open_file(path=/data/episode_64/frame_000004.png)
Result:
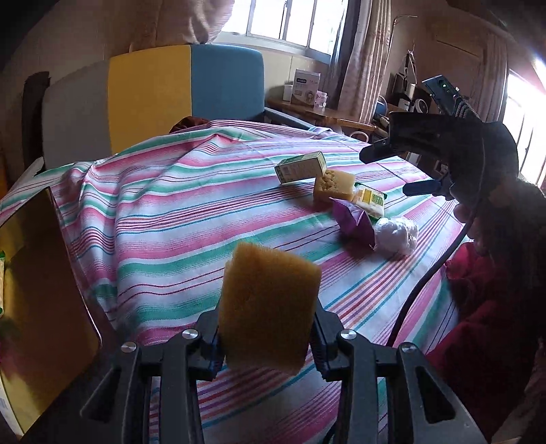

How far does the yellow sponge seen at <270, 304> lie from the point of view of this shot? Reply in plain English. The depth is 3.3 inches.
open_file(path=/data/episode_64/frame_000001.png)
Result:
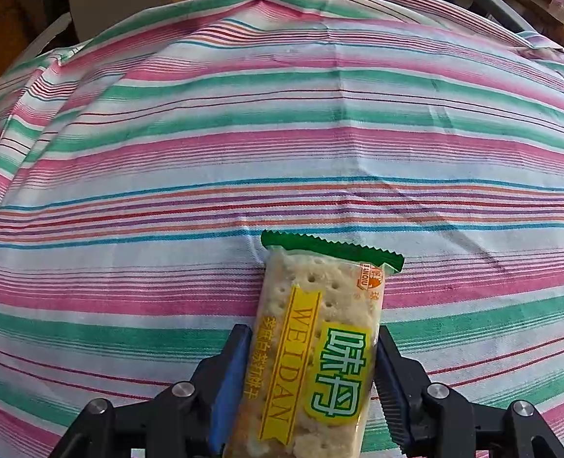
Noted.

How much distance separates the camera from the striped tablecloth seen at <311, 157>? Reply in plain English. About 6.6 inches.
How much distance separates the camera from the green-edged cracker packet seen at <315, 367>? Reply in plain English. Maybe 3.9 inches.
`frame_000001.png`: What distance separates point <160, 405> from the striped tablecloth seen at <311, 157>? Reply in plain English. Roughly 5.6 inches in a straight line.
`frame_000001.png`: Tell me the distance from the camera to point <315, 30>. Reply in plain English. Somewhere near 9.4 inches.
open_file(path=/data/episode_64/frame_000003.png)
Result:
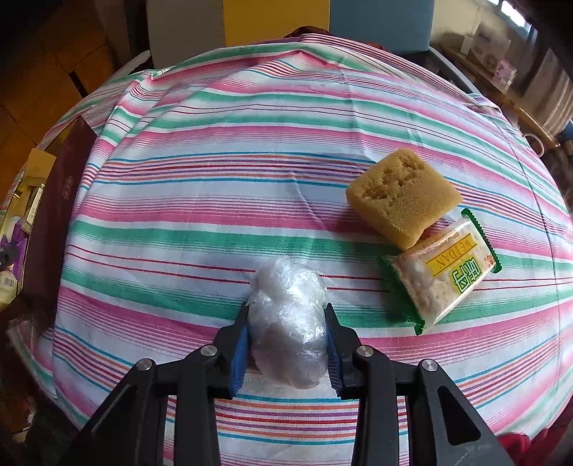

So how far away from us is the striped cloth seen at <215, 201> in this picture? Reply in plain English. That's 6.3 inches.
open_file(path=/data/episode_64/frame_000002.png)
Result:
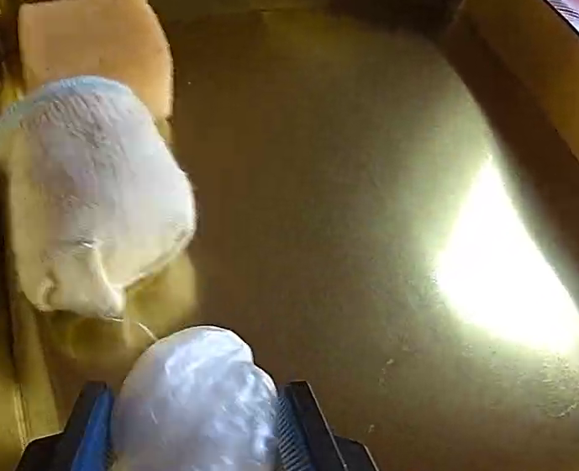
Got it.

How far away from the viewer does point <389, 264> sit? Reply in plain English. Around 7.5 inches.
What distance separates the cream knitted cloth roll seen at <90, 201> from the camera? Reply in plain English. Estimated at 5.1 inches.
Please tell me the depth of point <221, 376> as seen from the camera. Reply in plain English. I'd estimate 3.9 inches.
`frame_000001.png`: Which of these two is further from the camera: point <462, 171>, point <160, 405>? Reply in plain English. Probably point <462, 171>.
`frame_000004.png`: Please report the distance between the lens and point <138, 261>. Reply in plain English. 6.2 inches from the camera.
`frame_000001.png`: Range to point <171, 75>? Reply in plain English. It's about 8.4 inches away.
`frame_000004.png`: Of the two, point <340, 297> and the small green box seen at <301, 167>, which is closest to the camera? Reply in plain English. Point <340, 297> is closer to the camera.
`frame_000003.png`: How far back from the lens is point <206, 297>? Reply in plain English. It's about 5.2 inches away.
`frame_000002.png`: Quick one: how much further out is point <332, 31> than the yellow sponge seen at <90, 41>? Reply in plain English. Point <332, 31> sits 3.3 inches further back.
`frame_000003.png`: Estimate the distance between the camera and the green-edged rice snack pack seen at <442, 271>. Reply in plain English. I'd estimate 4.5 inches.
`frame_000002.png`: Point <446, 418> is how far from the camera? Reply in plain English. 6.4 inches, roughly.
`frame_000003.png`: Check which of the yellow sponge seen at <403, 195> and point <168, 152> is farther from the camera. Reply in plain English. Probably point <168, 152>.
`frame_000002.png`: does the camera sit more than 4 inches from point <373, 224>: yep
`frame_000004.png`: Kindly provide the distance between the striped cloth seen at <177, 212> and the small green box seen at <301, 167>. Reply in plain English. Estimated: 7.1 inches.
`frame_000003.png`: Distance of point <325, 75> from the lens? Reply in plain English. Close to 9.1 inches.
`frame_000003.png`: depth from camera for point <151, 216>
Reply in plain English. I'd estimate 6.1 inches.
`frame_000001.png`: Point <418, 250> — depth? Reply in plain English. 5.4 inches from the camera.
